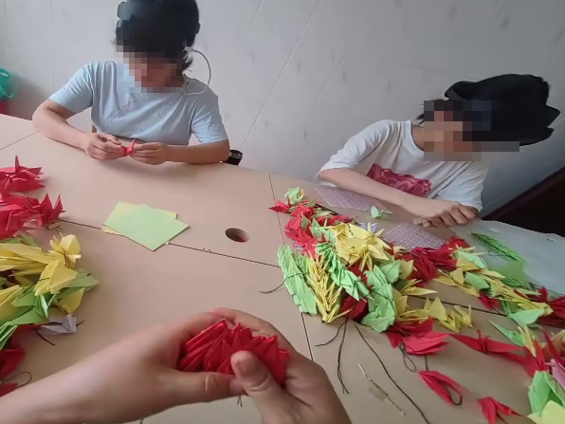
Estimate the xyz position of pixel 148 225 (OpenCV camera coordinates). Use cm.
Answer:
(-25.0, 3.5, 53.1)

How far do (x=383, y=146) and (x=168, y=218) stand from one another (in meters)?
0.759

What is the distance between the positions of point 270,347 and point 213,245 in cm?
39.0

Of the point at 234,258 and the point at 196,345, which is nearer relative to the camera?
the point at 196,345

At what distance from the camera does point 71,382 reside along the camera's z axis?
0.147m

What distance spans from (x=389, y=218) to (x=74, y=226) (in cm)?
82.9

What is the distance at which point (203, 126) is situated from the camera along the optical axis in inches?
35.24

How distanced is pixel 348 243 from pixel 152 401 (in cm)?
54.6

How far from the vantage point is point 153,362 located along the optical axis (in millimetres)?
172

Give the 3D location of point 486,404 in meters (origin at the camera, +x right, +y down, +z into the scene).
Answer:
(0.258, 0.346, 0.520)

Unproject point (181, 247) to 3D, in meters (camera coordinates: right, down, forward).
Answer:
(-0.180, 0.086, 0.524)

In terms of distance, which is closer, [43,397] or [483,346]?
[43,397]

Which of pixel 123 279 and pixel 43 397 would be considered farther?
pixel 123 279

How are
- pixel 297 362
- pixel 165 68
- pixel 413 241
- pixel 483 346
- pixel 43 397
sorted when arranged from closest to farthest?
pixel 43 397 < pixel 297 362 < pixel 483 346 < pixel 165 68 < pixel 413 241

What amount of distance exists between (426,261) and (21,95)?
7.115 ft

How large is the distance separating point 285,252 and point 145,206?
30.8 cm

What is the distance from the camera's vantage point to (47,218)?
40.8cm

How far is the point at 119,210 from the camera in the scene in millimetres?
536

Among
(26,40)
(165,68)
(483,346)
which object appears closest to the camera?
(483,346)

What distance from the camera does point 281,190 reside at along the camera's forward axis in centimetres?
92.7

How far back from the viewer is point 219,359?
0.197 meters

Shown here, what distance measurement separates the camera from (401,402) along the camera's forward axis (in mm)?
455

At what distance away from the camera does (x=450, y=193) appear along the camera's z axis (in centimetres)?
121.7
